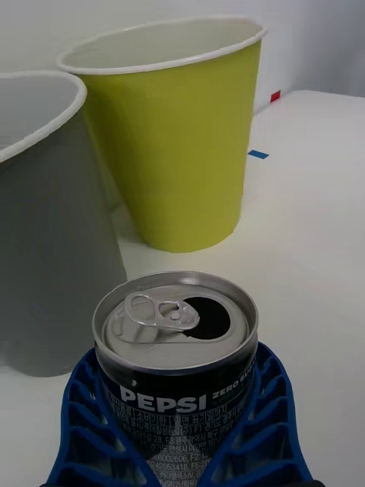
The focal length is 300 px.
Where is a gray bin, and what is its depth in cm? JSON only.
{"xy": [46, 229], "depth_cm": 19.0}
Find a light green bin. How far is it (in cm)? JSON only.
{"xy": [179, 145], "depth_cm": 28.4}
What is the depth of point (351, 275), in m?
0.342
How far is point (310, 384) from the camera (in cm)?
26.4
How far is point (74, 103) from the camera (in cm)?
18.7
